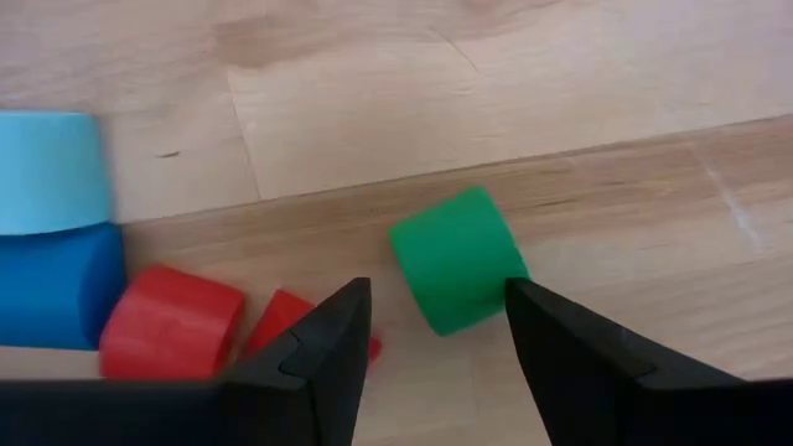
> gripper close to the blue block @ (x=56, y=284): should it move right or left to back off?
Right
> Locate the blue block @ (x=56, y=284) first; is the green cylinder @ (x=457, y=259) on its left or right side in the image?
Right
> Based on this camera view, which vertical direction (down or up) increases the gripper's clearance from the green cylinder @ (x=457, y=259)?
Down
